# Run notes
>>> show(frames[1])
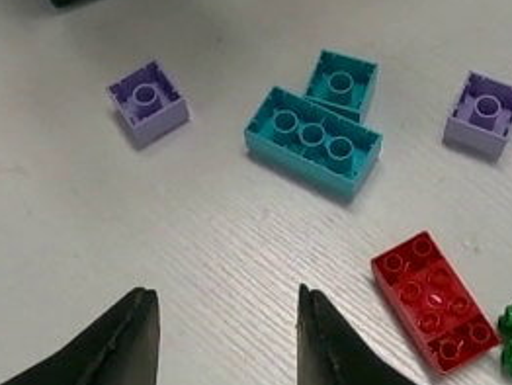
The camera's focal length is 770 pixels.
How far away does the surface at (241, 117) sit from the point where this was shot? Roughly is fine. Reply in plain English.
Around 43 centimeters.
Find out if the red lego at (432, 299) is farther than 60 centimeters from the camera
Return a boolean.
false
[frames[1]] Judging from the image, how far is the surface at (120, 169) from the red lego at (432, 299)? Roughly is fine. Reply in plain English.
Around 18 centimeters, point to point.
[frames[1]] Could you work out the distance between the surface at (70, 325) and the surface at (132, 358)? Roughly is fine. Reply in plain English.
Straight line: 28 centimeters.
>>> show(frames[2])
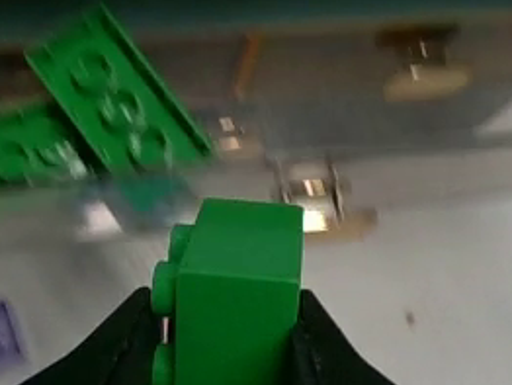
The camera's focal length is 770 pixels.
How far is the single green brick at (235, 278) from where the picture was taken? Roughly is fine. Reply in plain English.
I'd estimate 12 centimeters.
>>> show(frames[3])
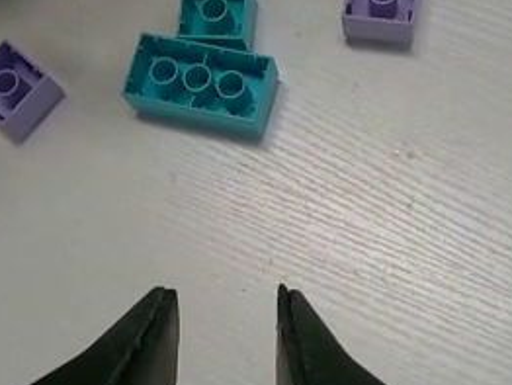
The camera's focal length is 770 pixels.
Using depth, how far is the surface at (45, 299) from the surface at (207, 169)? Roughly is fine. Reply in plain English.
I'd say 10 centimeters.
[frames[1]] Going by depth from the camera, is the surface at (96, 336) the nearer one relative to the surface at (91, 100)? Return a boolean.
true
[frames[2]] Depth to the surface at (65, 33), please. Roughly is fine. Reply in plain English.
Roughly 26 centimeters from the viewpoint.
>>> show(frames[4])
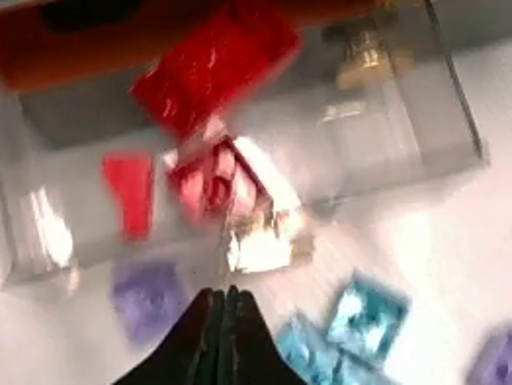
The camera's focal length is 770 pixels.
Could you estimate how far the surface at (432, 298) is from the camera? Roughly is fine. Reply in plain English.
That's 39 centimeters.
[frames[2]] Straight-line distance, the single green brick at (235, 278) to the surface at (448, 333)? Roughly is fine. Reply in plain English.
35 centimeters or so.
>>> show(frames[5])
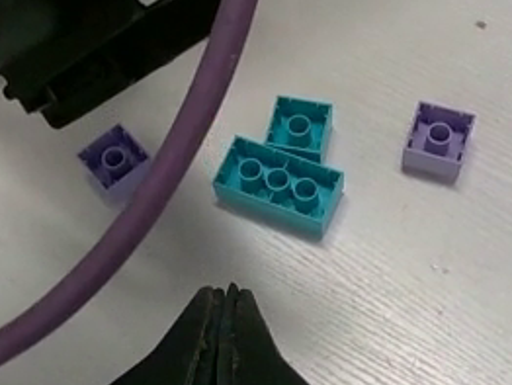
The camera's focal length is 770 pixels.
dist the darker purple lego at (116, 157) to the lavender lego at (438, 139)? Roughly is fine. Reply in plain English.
The distance is about 18 centimeters.
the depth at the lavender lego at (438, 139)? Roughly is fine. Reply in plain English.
43 centimeters, roughly.
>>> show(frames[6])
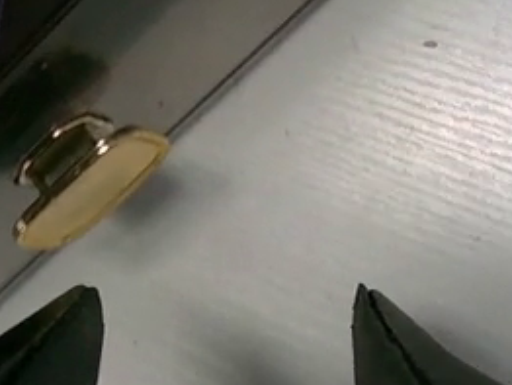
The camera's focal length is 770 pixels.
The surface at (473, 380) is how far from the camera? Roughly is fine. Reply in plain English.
It's roughly 10 centimeters from the lens.
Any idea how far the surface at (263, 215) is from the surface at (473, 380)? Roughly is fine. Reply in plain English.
I'd say 11 centimeters.
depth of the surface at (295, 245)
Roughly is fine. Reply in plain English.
Roughly 20 centimeters from the viewpoint.
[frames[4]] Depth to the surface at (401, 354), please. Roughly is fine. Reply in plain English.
It's roughly 38 centimeters from the lens.
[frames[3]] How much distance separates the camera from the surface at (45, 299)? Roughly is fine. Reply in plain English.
Its depth is about 35 centimeters.
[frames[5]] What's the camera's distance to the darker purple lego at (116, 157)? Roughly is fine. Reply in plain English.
Estimated at 43 centimeters.
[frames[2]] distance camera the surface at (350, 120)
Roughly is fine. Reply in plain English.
That's 42 centimeters.
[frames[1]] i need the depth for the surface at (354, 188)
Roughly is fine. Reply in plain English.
Around 39 centimeters.
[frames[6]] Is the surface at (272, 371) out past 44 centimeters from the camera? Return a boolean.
false
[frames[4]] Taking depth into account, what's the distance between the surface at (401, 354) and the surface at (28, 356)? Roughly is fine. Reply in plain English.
Straight line: 18 centimeters.
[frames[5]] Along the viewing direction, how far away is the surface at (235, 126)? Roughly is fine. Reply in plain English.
Roughly 45 centimeters.
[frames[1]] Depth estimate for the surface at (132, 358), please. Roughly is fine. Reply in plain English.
Approximately 12 centimeters.
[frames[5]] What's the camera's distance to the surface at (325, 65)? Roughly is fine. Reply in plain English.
About 46 centimeters from the camera.
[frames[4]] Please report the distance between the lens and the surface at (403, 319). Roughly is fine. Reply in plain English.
36 centimeters or so.
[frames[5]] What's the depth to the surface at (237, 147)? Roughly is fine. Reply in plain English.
43 centimeters, roughly.
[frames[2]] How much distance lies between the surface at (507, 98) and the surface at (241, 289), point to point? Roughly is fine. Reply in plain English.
approx 35 centimeters
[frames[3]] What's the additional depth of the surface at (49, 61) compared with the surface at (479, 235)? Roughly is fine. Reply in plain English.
My estimate is 6 centimeters.
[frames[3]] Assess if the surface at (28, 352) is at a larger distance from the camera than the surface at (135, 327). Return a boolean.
true
